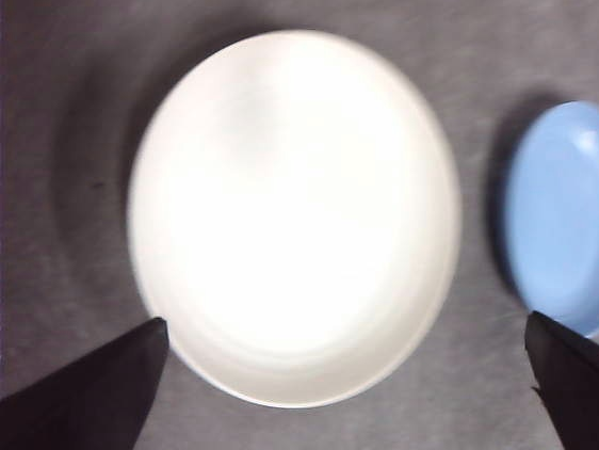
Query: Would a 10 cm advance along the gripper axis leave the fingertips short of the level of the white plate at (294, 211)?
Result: yes
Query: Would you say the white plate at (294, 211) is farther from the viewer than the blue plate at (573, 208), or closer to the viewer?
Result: closer
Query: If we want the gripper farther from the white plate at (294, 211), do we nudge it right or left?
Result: right
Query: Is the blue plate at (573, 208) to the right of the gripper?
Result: yes
